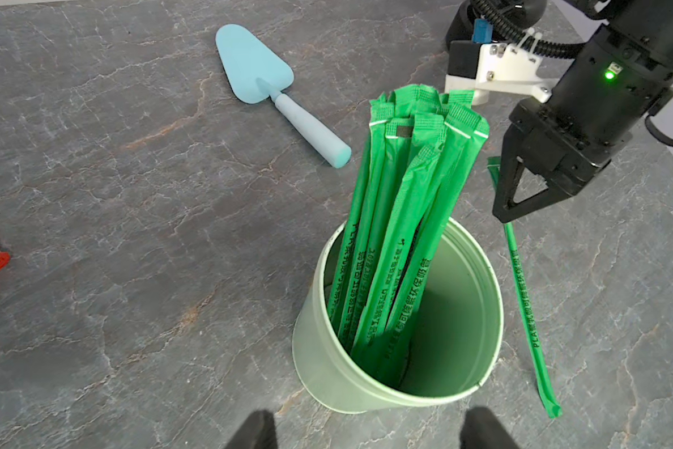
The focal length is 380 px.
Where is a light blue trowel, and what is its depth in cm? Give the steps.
Location: (258, 73)
Edges: (216, 40), (349, 157)
Apparent size = sqrt((349 - 216)**2 + (157 - 40)**2) = 177 px
Real size ~ 19.5 cm
Distance from the camera = focal length * real size / apparent size = 380 * 19.5 / 177 = 41.9 cm
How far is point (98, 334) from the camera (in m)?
0.295
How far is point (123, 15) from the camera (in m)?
0.428
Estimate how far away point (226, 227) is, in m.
0.356
